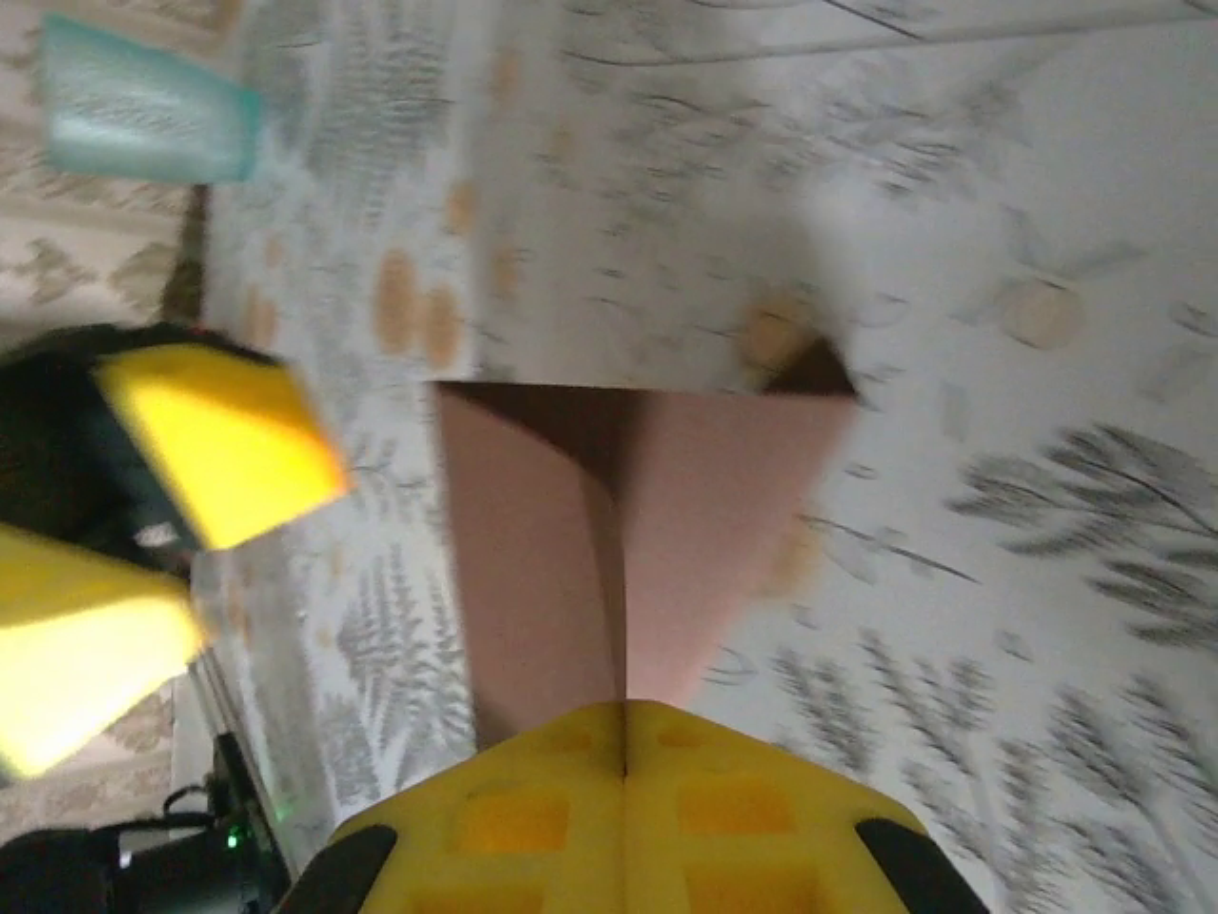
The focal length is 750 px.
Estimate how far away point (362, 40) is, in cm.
30.2
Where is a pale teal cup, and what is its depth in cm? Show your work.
Location: (134, 109)
Endpoints: (139, 177), (153, 48)
Size in the image = sqrt((153 - 139)^2 + (177 - 48)^2) = 130 px
Physical size: about 6.8 cm
Distance from the camera = focal length * physical size / size in the image = 750 * 6.8 / 130 = 39.2 cm
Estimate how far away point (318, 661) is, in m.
0.367
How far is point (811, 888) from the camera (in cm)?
5.8
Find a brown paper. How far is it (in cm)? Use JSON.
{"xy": [619, 518], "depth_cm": 13.5}
